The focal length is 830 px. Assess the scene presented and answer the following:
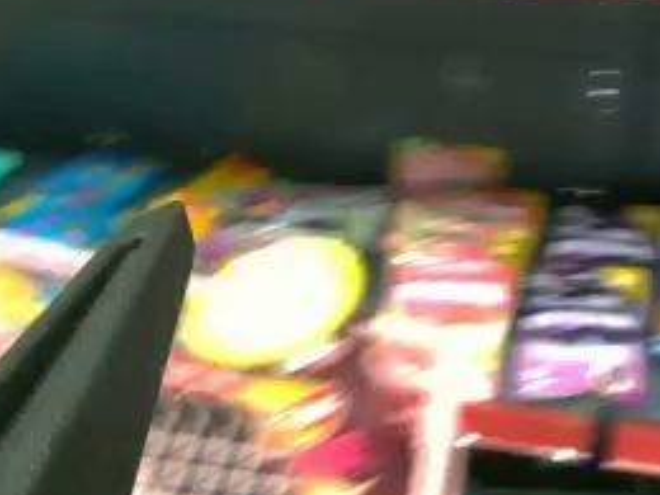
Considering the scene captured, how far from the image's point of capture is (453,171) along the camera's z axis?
2.920 ft

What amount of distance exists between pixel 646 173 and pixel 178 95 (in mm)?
513

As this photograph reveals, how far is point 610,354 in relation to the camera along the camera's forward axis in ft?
2.231

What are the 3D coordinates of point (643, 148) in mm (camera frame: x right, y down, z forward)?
(321, -101, 811)

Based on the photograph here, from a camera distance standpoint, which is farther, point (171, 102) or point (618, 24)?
point (171, 102)

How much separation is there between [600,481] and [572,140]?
45.7 cm

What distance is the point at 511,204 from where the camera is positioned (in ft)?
2.782

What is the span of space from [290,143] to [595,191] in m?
0.341

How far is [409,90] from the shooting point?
851mm

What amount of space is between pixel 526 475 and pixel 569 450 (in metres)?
0.374

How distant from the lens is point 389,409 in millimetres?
421

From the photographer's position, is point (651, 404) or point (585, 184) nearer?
point (651, 404)

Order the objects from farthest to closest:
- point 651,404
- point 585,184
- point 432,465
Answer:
point 585,184
point 651,404
point 432,465

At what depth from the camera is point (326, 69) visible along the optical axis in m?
0.866

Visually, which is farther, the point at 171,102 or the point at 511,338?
the point at 171,102

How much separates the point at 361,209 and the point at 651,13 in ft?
1.137

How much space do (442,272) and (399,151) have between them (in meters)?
0.205

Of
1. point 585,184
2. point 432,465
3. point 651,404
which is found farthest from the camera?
point 585,184

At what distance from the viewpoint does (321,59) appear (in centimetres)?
85.9

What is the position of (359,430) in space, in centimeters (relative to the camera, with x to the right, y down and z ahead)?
(1.5, 9.0, 40.0)

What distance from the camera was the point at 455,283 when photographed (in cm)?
74.1

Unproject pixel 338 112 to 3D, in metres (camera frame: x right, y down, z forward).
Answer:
(0.012, -0.142, 0.897)

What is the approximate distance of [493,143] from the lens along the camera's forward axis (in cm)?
86.1
